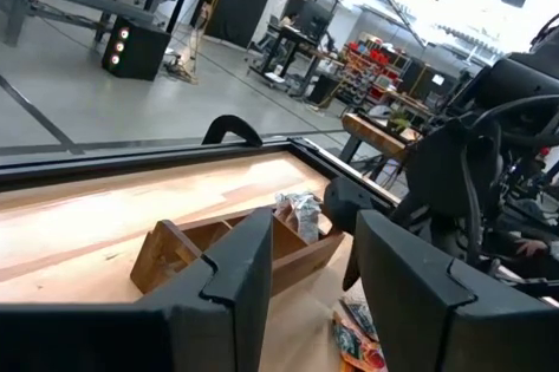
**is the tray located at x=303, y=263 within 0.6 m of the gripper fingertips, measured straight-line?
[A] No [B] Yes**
[B] Yes

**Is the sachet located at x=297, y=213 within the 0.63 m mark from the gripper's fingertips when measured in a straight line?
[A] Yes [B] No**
[A] Yes

